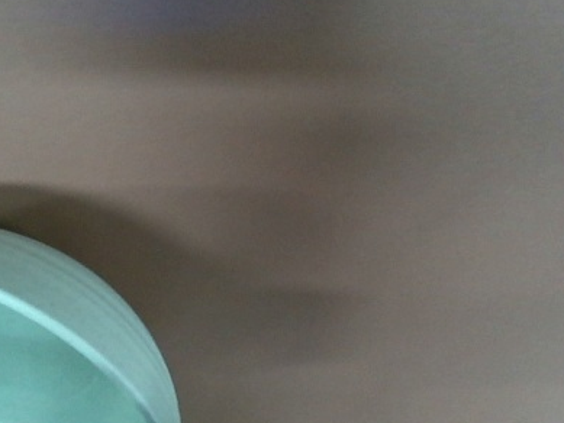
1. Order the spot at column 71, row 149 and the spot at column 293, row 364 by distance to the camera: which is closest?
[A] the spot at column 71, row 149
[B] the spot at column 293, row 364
A
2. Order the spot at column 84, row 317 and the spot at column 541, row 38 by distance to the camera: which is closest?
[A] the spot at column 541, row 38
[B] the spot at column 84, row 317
B
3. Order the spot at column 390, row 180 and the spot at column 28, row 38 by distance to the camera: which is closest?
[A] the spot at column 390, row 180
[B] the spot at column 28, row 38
B
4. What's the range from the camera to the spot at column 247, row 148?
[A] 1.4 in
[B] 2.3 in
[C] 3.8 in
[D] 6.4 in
D
